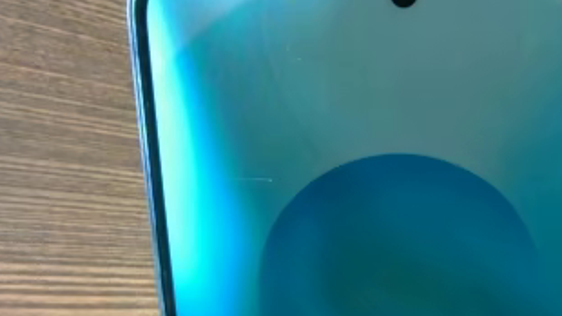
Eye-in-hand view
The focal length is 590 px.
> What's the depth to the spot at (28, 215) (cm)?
about 23.5 centimeters
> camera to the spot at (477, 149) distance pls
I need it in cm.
about 7.3 centimeters
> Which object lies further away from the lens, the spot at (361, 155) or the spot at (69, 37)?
the spot at (69, 37)
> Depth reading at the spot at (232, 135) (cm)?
about 7.9 centimeters
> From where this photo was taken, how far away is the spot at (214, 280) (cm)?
about 8.3 centimeters
